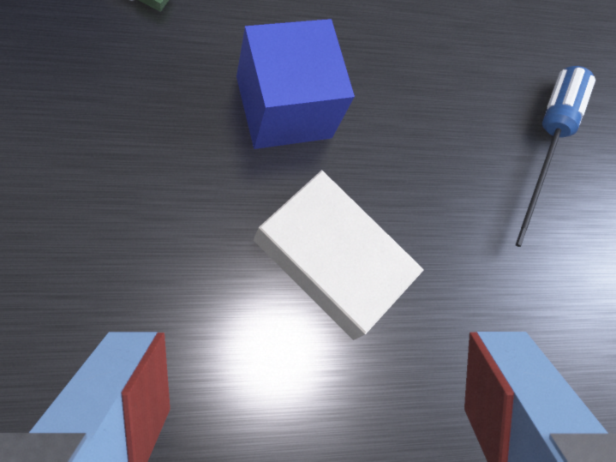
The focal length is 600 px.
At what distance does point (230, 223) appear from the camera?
0.28 meters

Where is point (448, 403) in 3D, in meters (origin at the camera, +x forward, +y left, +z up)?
(0.272, -0.064, -0.079)

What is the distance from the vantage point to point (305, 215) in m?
0.26

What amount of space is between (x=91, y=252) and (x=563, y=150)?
252 millimetres

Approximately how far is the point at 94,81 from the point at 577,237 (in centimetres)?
25.7

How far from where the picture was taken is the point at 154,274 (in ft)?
0.86

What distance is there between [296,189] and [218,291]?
0.205 ft

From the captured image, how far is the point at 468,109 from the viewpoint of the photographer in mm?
325

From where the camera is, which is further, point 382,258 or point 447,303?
point 447,303

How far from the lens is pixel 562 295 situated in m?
0.30

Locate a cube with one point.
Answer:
(292, 82)

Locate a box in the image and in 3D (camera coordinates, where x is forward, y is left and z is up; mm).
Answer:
(337,255), at (261, -13, -11)

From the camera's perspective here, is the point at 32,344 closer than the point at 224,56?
Yes

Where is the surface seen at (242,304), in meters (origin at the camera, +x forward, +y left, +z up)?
(0.266, 0.029, -0.033)

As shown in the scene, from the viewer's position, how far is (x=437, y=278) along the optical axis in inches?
11.42

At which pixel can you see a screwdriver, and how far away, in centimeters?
(561,121), 31.5 centimeters

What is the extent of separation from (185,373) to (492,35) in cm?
25.2

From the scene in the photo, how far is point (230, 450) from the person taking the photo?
0.809ft

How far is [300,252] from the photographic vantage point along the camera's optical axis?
25.8 centimetres
